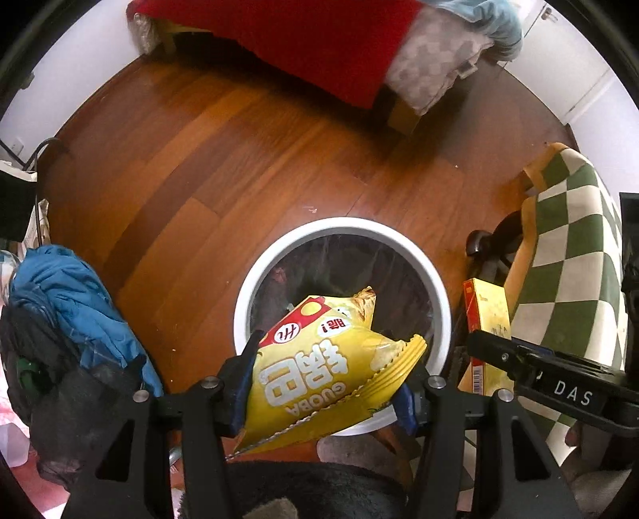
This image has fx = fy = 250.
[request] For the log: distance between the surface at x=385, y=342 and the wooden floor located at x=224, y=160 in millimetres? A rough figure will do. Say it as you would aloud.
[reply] six hundred sixty-six millimetres
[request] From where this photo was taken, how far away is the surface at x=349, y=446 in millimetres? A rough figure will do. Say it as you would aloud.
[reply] four hundred one millimetres
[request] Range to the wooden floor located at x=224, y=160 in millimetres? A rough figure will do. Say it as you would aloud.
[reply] five hundred eighty-five millimetres
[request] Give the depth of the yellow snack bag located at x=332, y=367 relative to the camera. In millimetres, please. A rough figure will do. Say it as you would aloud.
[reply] eighty-one millimetres
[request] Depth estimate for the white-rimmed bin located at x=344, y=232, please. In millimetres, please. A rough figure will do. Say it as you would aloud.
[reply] two hundred eighty-two millimetres
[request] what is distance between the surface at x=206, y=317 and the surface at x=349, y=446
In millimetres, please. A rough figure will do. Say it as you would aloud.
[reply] four hundred eleven millimetres
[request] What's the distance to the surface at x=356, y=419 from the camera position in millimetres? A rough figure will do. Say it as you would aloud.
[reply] eighty-one millimetres
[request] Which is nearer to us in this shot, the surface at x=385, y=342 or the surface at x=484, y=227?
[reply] the surface at x=385, y=342
